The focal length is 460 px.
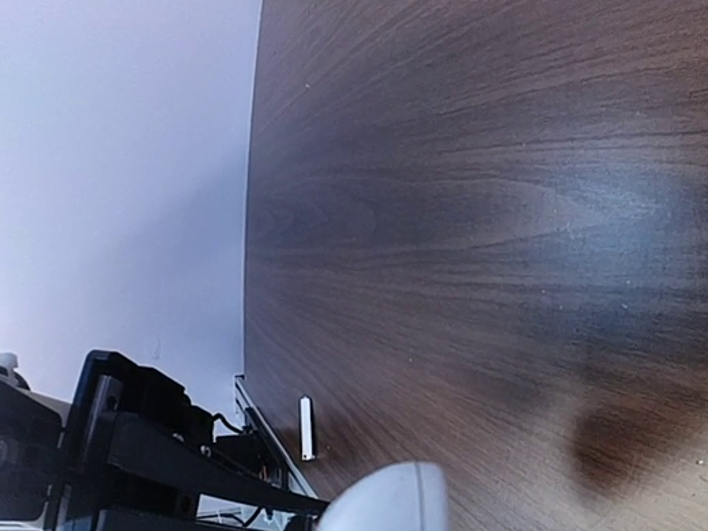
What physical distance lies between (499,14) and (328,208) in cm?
22.9

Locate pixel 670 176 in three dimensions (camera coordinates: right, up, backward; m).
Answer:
(0.102, 0.030, -0.124)

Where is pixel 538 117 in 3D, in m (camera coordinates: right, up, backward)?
(0.077, 0.063, -0.177)

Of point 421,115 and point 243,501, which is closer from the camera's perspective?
point 243,501

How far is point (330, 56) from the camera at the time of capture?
39.3 centimetres

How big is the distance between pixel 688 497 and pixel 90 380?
216mm

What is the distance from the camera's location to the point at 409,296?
273 mm

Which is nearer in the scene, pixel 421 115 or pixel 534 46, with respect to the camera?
pixel 534 46

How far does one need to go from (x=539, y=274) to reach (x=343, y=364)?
0.699ft

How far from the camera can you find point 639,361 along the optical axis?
13.4 cm

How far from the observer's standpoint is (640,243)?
0.443 ft

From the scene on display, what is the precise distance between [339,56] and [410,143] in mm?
157

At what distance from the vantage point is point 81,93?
0.636 m

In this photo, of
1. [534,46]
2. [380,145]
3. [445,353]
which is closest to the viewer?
[534,46]

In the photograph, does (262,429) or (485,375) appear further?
(262,429)

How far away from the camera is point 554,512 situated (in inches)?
6.32

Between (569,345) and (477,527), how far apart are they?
0.371ft

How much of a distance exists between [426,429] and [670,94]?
0.209m

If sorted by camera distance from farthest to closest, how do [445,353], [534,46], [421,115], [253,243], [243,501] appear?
[253,243]
[421,115]
[445,353]
[534,46]
[243,501]

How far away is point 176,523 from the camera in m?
0.125

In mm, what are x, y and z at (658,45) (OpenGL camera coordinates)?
(103, 77, -122)

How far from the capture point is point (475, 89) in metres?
0.214

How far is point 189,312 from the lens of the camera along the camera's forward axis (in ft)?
2.419
